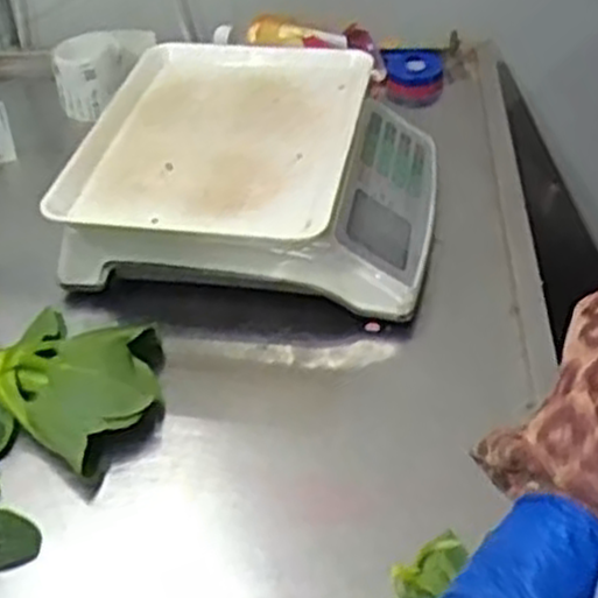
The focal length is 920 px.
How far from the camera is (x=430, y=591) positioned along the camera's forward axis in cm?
51.0

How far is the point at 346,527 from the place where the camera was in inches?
22.18

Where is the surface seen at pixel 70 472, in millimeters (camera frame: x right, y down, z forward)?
(-147, 112, 591)

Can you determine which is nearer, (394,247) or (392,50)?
(394,247)

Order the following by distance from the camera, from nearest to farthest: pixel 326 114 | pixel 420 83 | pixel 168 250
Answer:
pixel 168 250 → pixel 326 114 → pixel 420 83

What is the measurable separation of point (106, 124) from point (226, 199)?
145mm

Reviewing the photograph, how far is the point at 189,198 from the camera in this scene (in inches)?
26.51

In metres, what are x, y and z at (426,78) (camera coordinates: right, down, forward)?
(0.130, -0.226, 0.950)

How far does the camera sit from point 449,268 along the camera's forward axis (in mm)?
712

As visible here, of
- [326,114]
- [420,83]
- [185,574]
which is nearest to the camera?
[185,574]

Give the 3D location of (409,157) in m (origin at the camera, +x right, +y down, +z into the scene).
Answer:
(0.093, -0.119, 0.781)

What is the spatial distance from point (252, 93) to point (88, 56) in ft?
0.676

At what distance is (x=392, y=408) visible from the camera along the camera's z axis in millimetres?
650

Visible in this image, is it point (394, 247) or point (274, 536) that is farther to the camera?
point (394, 247)

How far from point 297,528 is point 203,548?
59 mm

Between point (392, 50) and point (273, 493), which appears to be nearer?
point (273, 493)

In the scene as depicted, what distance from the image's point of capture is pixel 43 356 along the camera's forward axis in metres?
0.632

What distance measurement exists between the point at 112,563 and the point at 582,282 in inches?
31.25

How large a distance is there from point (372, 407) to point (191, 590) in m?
0.191

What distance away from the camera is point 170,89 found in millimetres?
786

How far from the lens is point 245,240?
2.136 ft

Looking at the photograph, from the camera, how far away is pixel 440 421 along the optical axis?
0.632 metres

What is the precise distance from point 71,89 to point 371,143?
329mm
